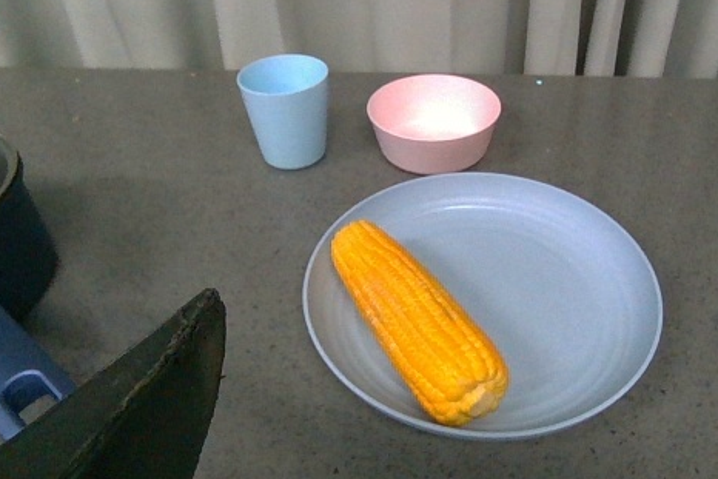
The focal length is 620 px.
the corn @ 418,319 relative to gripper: left by 0.5 inches, down by 6.9 inches, forward by 7.0 inches
